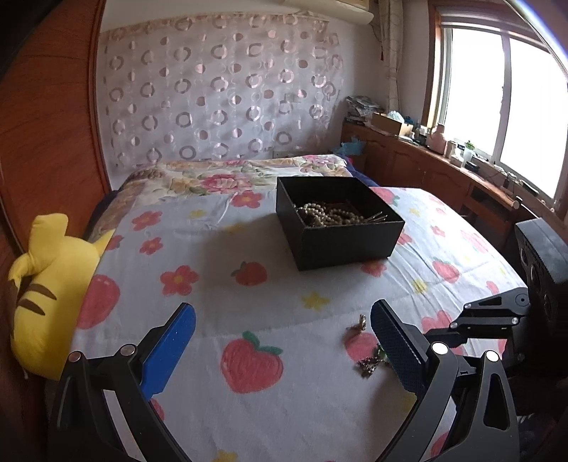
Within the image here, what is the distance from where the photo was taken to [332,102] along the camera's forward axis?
1855 millimetres

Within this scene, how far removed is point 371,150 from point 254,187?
1319 mm

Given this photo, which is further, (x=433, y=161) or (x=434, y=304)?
(x=433, y=161)

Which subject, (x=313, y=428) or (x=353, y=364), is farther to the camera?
(x=353, y=364)

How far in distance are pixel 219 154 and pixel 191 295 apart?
6.505 ft

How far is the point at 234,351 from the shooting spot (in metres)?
0.160

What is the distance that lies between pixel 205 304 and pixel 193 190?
2.916 ft

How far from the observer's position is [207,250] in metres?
0.253

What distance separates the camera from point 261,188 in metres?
1.023

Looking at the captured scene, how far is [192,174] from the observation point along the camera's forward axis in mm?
1109

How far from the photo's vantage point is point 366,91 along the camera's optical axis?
186.7 cm

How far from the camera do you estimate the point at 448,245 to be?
0.971ft

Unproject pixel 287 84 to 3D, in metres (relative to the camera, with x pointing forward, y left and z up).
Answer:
(1.648, -0.035, 1.462)

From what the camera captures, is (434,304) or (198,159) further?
(198,159)

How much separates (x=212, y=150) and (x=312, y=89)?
113.8 centimetres

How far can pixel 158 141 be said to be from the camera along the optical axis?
1.607 m

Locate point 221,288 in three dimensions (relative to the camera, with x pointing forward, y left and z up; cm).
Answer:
(21.1, 6.3, -4.7)

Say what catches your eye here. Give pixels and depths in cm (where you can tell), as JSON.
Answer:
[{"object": "black open box", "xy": [337, 227], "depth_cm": 20.8}, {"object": "wooden wardrobe", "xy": [43, 142]}, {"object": "jewelry", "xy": [369, 363], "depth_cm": 15.4}, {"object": "yellow plush pillow", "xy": [50, 295]}]
